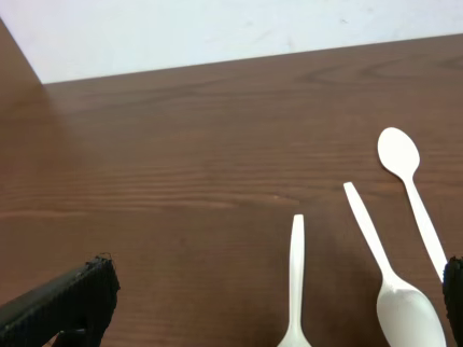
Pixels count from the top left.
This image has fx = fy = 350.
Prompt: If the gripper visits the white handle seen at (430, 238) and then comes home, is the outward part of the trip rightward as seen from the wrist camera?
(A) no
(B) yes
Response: (B)

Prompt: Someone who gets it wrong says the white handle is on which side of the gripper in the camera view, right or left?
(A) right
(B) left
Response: (B)

